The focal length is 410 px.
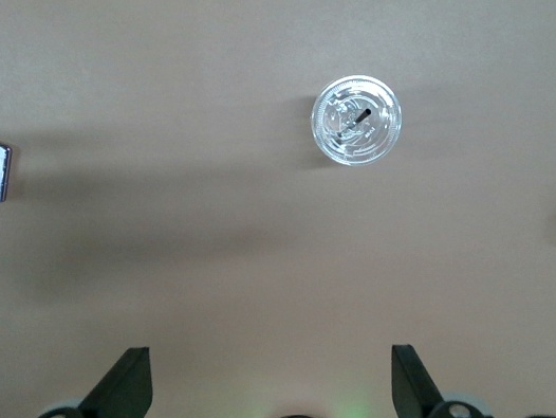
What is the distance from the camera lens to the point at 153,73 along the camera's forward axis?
576mm

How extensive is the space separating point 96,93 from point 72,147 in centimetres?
8.8

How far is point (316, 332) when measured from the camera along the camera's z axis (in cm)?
66.6

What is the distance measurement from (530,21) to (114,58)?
57.0 centimetres

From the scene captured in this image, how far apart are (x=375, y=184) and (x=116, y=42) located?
0.41 m

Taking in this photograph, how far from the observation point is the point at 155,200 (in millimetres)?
624

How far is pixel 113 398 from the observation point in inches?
4.79

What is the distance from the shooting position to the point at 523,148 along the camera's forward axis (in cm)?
57.0

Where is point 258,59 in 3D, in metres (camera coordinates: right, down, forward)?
(-0.027, -0.206, 0.563)

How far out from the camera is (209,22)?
554mm

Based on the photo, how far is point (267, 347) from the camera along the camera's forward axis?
2.223 feet

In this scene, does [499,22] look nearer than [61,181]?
Yes

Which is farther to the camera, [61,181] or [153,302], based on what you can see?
[153,302]

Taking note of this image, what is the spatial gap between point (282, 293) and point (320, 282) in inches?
2.49

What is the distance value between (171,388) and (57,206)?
0.35m

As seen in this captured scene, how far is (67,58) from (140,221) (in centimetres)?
25.0

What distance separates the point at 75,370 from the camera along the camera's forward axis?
0.71m

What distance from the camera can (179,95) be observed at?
1.908ft

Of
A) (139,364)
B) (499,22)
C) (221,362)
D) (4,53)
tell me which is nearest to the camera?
(139,364)

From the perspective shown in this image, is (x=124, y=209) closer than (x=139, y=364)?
No

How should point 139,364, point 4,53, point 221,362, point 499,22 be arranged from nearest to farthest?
1. point 139,364
2. point 499,22
3. point 4,53
4. point 221,362

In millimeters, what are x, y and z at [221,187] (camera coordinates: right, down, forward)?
(-83, -31, 613)

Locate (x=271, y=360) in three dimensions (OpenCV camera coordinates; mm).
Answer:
(-11, 251, 683)
